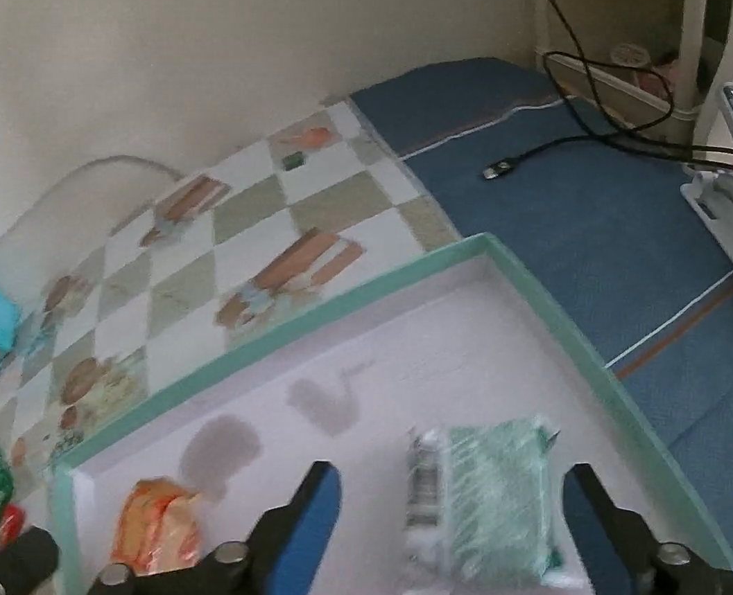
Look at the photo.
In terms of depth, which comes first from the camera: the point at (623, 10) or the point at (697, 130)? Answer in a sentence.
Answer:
Measured from the camera, the closer of the point at (623, 10) and the point at (697, 130) is the point at (697, 130).
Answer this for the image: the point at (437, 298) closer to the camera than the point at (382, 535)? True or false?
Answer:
False
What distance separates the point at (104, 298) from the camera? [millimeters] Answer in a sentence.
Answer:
Seen from the camera, the point at (104, 298) lies at a depth of 344 mm.
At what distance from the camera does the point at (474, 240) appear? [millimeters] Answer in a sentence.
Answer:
In this image, the depth of the point at (474, 240) is roughly 207 mm.
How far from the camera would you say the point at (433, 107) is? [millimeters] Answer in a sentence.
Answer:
Relative to the camera, the point at (433, 107) sits at a depth of 370 mm.
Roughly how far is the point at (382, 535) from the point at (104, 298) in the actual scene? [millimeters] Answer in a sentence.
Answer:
The distance of the point at (382, 535) from the point at (104, 298) is about 329 mm.
